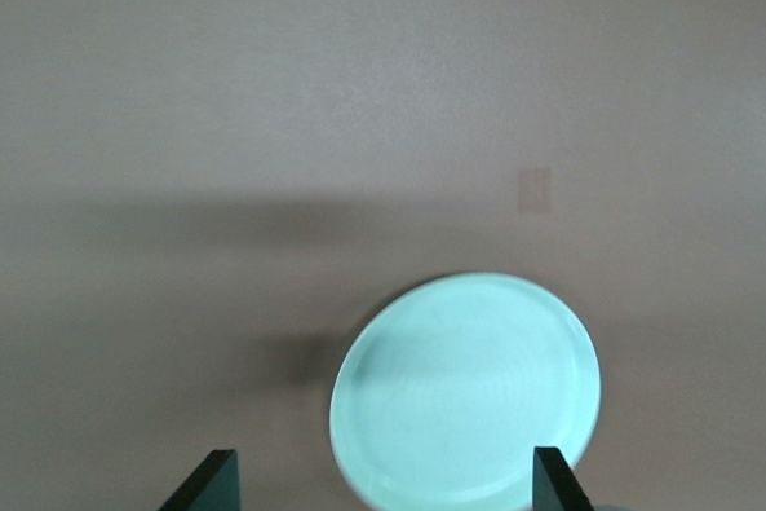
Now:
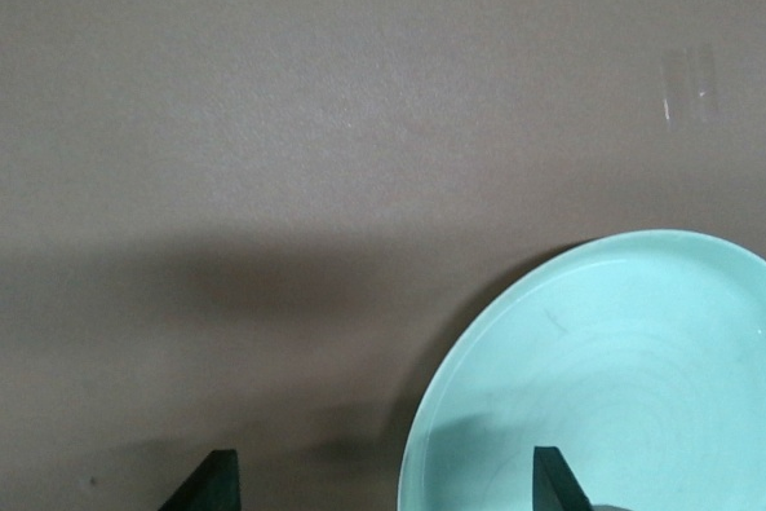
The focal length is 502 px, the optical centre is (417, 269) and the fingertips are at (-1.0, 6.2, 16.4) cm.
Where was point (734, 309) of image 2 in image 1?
[545, 323]
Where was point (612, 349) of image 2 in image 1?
[470, 335]
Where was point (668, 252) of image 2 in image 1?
[510, 288]
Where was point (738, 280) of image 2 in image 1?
[548, 307]
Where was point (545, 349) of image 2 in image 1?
[429, 328]
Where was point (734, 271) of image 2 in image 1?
[546, 302]
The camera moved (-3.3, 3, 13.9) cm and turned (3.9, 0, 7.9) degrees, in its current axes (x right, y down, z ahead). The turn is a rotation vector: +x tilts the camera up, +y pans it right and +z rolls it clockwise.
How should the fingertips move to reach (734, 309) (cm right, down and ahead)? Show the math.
Same point in image 1: (545, 323)
Lens distortion: small
Corrected for the turn = (545, 323) rotated by (-3.9, 0, -7.9) degrees = (555, 339)
Disparity in x = 555 - 734 = -179 px
Pixels from centre = 555 - 417 = 138 px
Depth = (focal length × move right - pixels from centre × move ahead) / disparity = (502 × (-3.3) - 138 × 13.9) / (-179) = (-1656.6 - 1918.2) / (-179) = -3574.8 / (-179) = 20.0 cm
Right of the camera ≈ 12.8 cm
Down from the camera ≈ 1.6 cm
Offset = (right, down, depth) - fingertips = (12.8, 1.6, 20.0) - (-1.0, 6.2, 16.4) = (13.8, -4.6, 3.6) cm
If I closed now, would that point be between the fingertips? no
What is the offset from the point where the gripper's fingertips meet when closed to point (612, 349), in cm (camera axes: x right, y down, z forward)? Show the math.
Same point in image 1: (470, 335)
Lens distortion: small
Corrected for the turn = (470, 335) rotated by (-3.9, 0, -7.9) degrees = (482, 362)
Disparity in x = 482 - 612 = -130 px
Pixels from centre = 482 - 417 = 65 px
Depth = (focal length × move right - pixels from centre × move ahead) / disparity = (502 × (-3.3) - 65 × 13.9) / (-130) = (-1656.6 - 903.5) / (-130) = -2560.1 / (-130) = 19.7 cm
Right of the camera = (x - centre x) × depth / focal length = (612 - 417) × 19.7 / 502 = 7.7 cm
Down from the camera = (y - centre y) × depth / focal length = (349 - 269) × 19.7 / 502 = 3.1 cm
Offset = (right, down, depth) - fingertips = (7.7, 3.1, 19.7) - (-1.0, 6.2, 16.4) = (8.7, -3.1, 3.3) cm
If I closed now, would that point be between the fingertips? no
